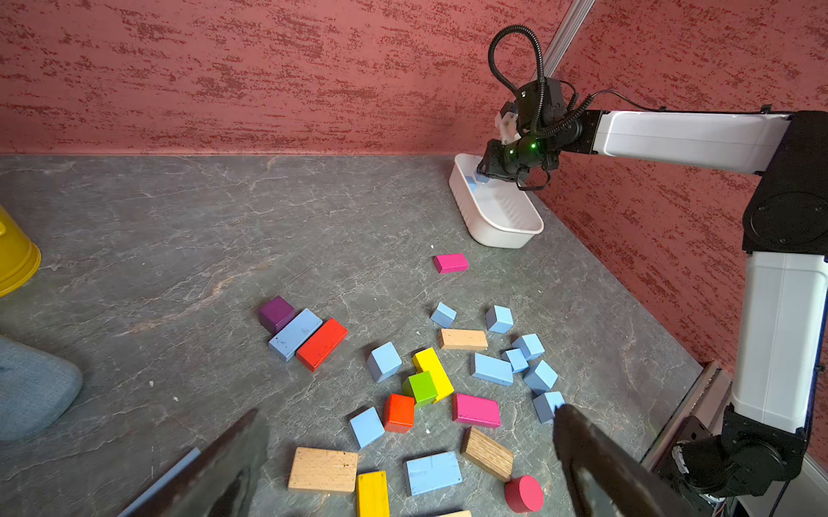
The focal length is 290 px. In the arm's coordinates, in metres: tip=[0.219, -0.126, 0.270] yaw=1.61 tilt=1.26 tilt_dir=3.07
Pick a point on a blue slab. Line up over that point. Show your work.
Blue slab: pixel (490, 369)
Going straight down, the gripper lands at: (322, 509)
Gap right in the image ≈ 0.203 m
Gap up in the image ≈ 0.150 m
Image right, in the arm's axes = (cos(yaw), sin(yaw)) = (cos(1.61), sin(1.61)) = (-0.039, 0.999)
Image up, in the arm's axes = (-sin(yaw), cos(yaw)) = (-0.999, -0.039)
Move = gap right * image right + gap up * image up = 0.203 * (-0.039, 0.999) + 0.150 * (-0.999, -0.039) = (-0.158, 0.197) m
Goal = tip + move = (0.219, -0.126) + (-0.158, 0.197) = (0.061, 0.071) m
Distance to move = sqrt((-0.158)^2 + 0.197^2) = 0.253 m
Lined up already (within 0.02 m)? 0.253 >= 0.02, so no
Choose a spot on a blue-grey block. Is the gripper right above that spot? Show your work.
Blue-grey block: pixel (541, 378)
Going straight down, the gripper lands at: (322, 509)
Gap right in the image ≈ 0.278 m
Gap up in the image ≈ 0.141 m
Image right, in the arm's axes = (cos(yaw), sin(yaw)) = (cos(1.61), sin(1.61)) = (-0.039, 0.999)
Image up, in the arm's axes = (-sin(yaw), cos(yaw)) = (-0.999, -0.039)
Move = gap right * image right + gap up * image up = 0.278 * (-0.039, 0.999) + 0.141 * (-0.999, -0.039) = (-0.152, 0.272) m
Goal = tip + move = (0.219, -0.126) + (-0.152, 0.272) = (0.067, 0.146) m
Distance to move = sqrt((-0.152)^2 + 0.272^2) = 0.312 m
Lined up (within 0.02 m)? 0.312 >= 0.02, so no
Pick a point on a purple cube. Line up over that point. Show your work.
Purple cube: pixel (277, 313)
Going straight down, the gripper lands at: (322, 509)
Gap right in the image ≈ -0.091 m
Gap up in the image ≈ 0.167 m
Image right, in the arm's axes = (cos(yaw), sin(yaw)) = (cos(1.61), sin(1.61)) = (-0.039, 0.999)
Image up, in the arm's axes = (-sin(yaw), cos(yaw)) = (-0.999, -0.039)
Move = gap right * image right + gap up * image up = -0.091 * (-0.039, 0.999) + 0.167 * (-0.999, -0.039) = (-0.163, -0.097) m
Goal = tip + move = (0.219, -0.126) + (-0.163, -0.097) = (0.056, -0.223) m
Distance to move = sqrt((-0.163)^2 + (-0.097)^2) = 0.190 m
Lined up already (within 0.02 m)? 0.190 >= 0.02, so no
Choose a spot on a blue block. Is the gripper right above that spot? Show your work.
Blue block: pixel (303, 325)
Going straight down, the gripper lands at: (322, 509)
Gap right in the image ≈ -0.060 m
Gap up in the image ≈ 0.165 m
Image right, in the arm's axes = (cos(yaw), sin(yaw)) = (cos(1.61), sin(1.61)) = (-0.039, 0.999)
Image up, in the arm's axes = (-sin(yaw), cos(yaw)) = (-0.999, -0.039)
Move = gap right * image right + gap up * image up = -0.060 * (-0.039, 0.999) + 0.165 * (-0.999, -0.039) = (-0.162, -0.066) m
Goal = tip + move = (0.219, -0.126) + (-0.162, -0.066) = (0.057, -0.192) m
Distance to move = sqrt((-0.162)^2 + (-0.066)^2) = 0.175 m
Lined up (within 0.02 m)? 0.175 >= 0.02, so no
